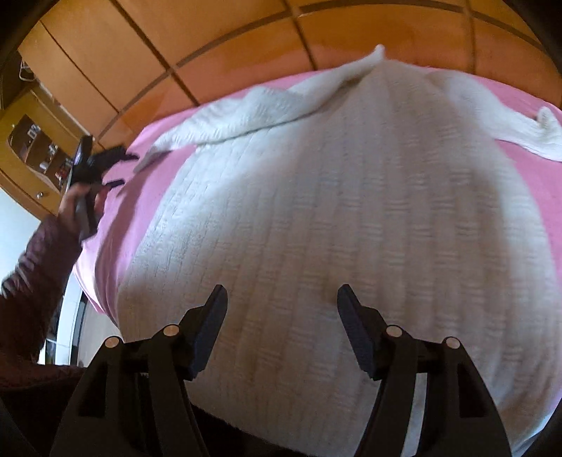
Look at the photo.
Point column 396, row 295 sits 4.7 in from the camera.
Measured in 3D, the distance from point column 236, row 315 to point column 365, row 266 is 3.9 in.
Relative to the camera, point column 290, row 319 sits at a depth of 5.5 in.
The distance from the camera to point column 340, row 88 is 10.7 in.
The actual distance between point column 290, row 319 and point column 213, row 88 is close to 26.9 in.
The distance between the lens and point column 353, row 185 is 6.7 in.
